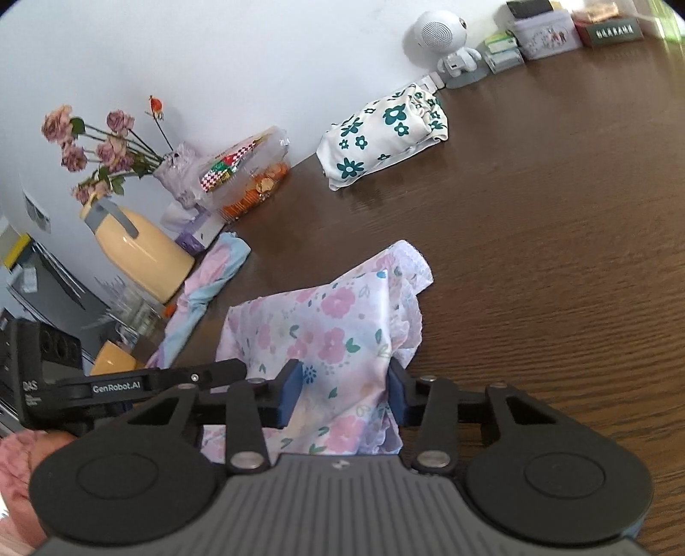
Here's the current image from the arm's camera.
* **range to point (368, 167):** 14 inches
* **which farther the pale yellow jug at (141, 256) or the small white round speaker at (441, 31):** the pale yellow jug
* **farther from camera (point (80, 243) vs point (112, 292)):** point (112, 292)
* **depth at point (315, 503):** 2 inches
